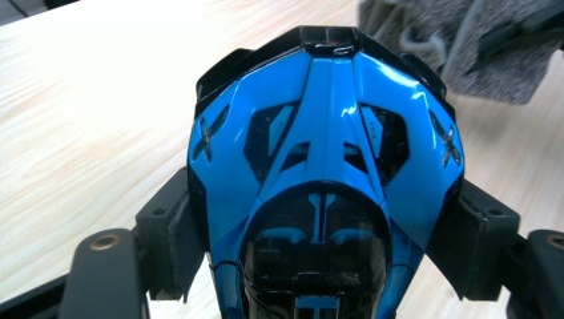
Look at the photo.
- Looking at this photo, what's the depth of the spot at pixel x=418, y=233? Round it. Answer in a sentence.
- The estimated depth of the spot at pixel x=418, y=233 from the camera is 7cm.
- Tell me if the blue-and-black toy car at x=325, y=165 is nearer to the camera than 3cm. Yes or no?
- no
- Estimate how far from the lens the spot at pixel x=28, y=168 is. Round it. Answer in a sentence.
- The distance between the camera and the spot at pixel x=28, y=168 comes out to 21cm.
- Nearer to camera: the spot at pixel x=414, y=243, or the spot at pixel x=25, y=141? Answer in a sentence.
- Looking at the spot at pixel x=414, y=243 and the spot at pixel x=25, y=141, the camera sits closer to the spot at pixel x=414, y=243.
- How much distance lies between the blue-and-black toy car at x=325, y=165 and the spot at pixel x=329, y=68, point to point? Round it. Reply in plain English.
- Straight-line distance, the blue-and-black toy car at x=325, y=165 to the spot at pixel x=329, y=68: 2cm.
